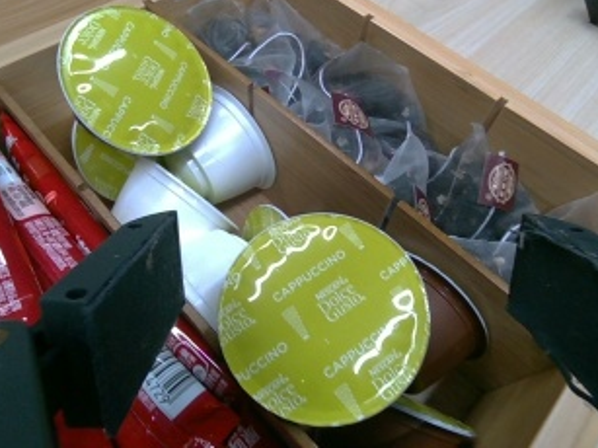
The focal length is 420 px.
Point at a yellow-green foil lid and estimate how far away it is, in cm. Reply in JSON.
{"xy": [326, 312], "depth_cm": 10.5}
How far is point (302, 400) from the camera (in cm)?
9.7
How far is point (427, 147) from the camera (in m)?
0.198
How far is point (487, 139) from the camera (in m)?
0.177
